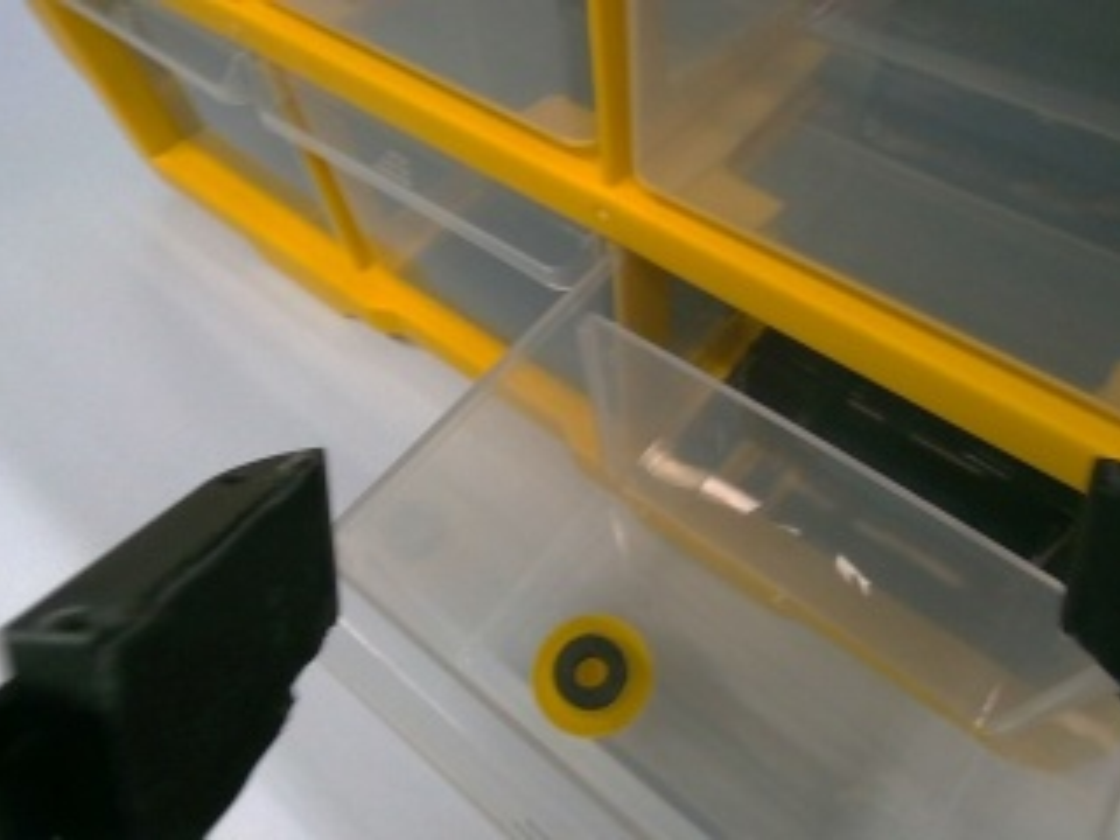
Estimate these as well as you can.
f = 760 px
The yellow disc at column 593, row 670 measures 2.9 centimeters across.
Measured from the camera, the yellow disc at column 593, row 670 is 18.5 centimeters away.
The z-distance from the camera to the drawer at column 1051, row 187 is 9.5 centimeters.
